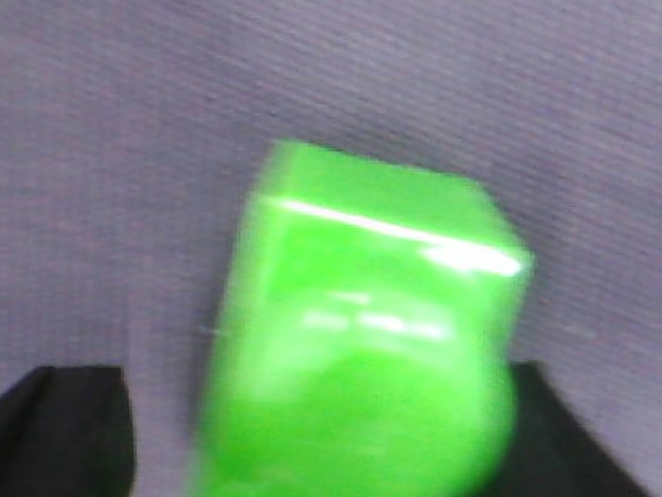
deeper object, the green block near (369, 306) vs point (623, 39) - point (623, 39)
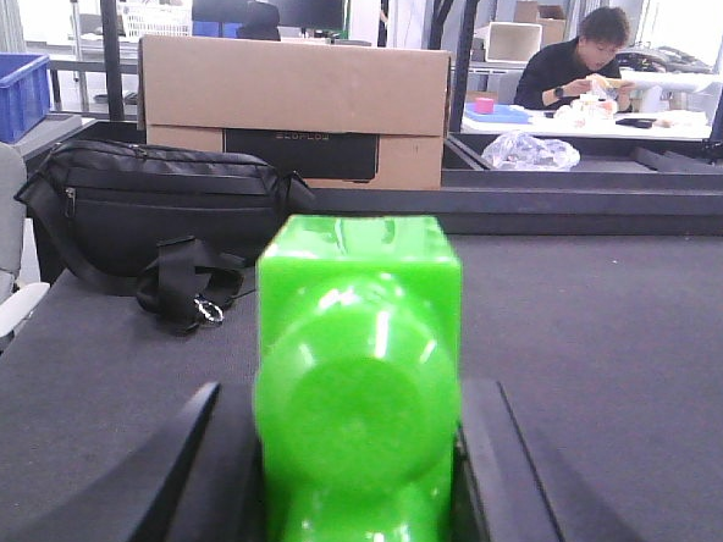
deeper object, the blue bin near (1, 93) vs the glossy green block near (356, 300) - the blue bin
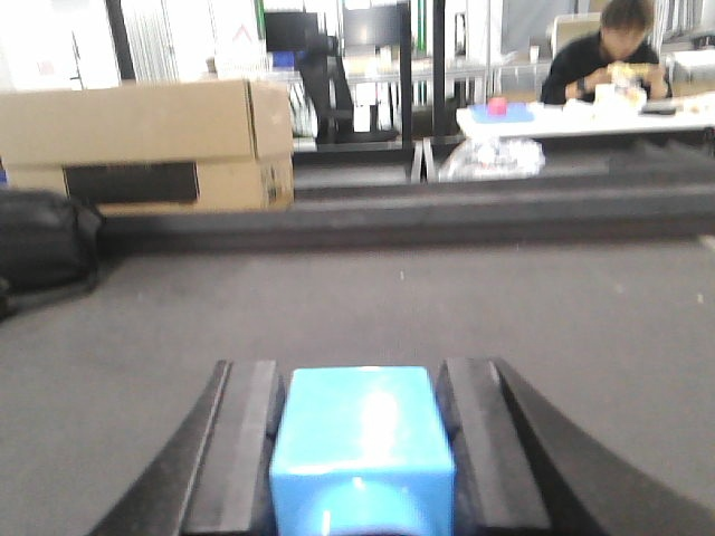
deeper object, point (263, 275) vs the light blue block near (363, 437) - point (263, 275)
